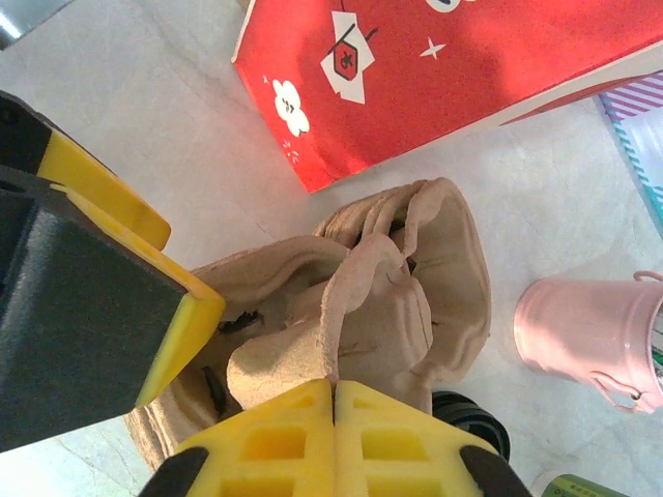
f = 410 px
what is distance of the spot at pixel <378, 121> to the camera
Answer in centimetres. 19.1 cm.
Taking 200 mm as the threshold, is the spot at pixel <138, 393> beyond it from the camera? No.
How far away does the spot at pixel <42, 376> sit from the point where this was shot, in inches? 3.5 in.
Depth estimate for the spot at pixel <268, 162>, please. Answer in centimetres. 29.6 cm.
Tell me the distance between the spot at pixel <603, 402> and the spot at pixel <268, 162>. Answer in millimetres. 406 mm.
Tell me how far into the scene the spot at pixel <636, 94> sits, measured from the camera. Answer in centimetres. 42.8 cm.
